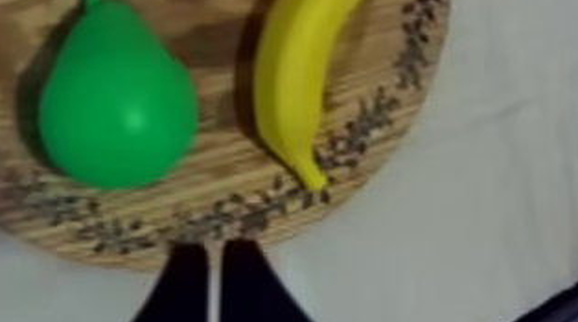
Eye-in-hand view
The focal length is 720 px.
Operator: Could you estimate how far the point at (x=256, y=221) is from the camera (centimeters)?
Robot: Its depth is about 37.4 cm.
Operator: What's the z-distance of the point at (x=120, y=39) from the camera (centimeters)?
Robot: Somewhere near 30.3 cm.
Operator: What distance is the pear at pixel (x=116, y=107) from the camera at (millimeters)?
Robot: Around 293 mm.
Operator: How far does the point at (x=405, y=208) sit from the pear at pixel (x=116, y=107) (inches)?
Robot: About 8.0 in apart.
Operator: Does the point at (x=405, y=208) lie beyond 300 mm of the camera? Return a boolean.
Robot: True
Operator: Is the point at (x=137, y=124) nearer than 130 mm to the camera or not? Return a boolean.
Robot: False
